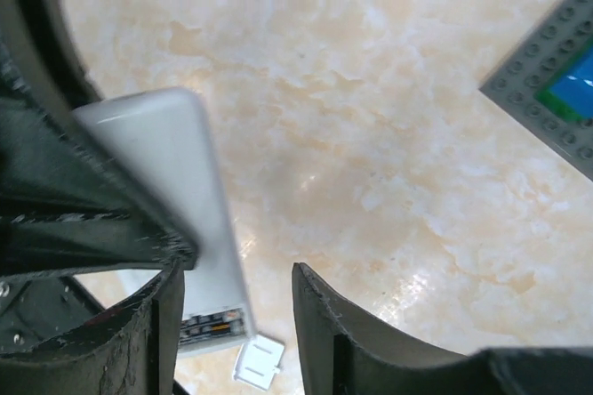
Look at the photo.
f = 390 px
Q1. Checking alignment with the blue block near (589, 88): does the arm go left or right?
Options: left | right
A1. right

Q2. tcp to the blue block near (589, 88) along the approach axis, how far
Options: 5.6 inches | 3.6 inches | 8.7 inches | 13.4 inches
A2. 5.6 inches

